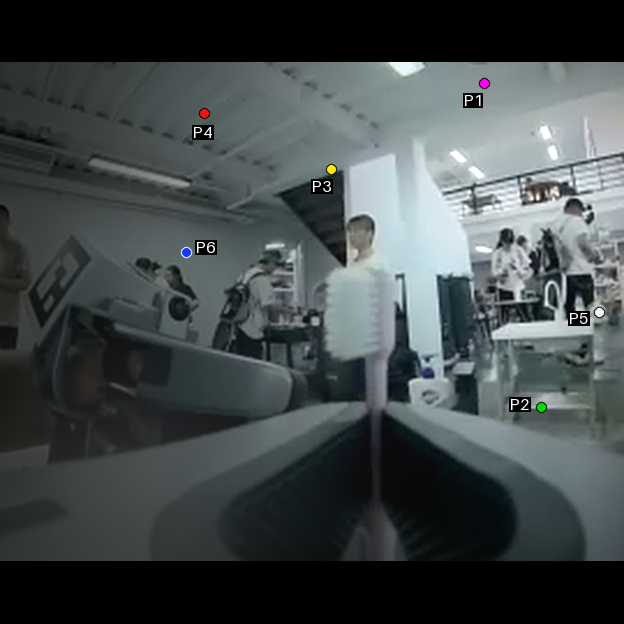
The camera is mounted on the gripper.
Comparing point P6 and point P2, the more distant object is point P6.
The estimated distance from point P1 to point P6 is 12.9 feet.
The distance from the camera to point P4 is 9.0 feet.
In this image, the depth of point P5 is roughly 6.9 feet.
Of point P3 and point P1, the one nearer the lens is point P1.
